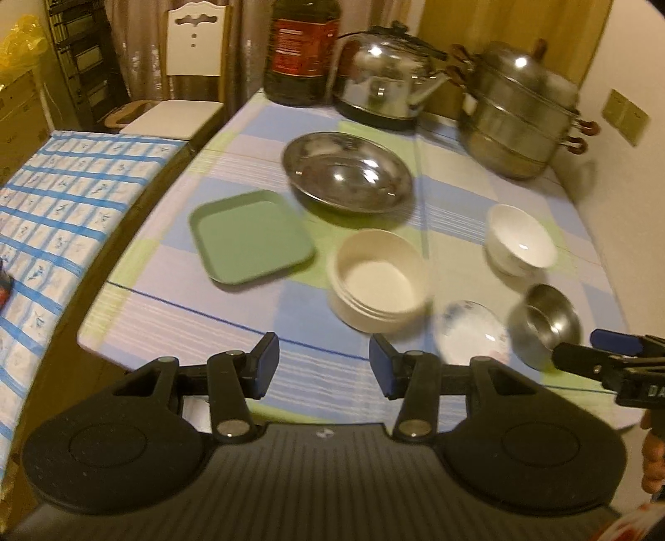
For the wide steel dish at (347, 172) versus the small painted saucer at (469, 330), closer to the camera is the small painted saucer.
Depth comparison of the steel kettle at (382, 79) and the chair at (195, 57): the farther is the chair.
Weighing the stacked steamer pot at (521, 112) against the green square plate at (249, 237) for camera distance, the nearer is the green square plate.
The estimated depth of the white china bowl at (521, 239) from the camera is 423 mm.
The small steel bowl at (548, 325) lies at roughly 365 mm from the camera.
Comparing point (96, 267) with the dark oil bottle at (301, 50), the nearer to the camera is the dark oil bottle at (301, 50).
The distance of the small painted saucer at (469, 330) from the dark oil bottle at (301, 50) is about 610 mm.
Point (232, 93) is more remote from the camera than point (267, 412) by 1225 mm.
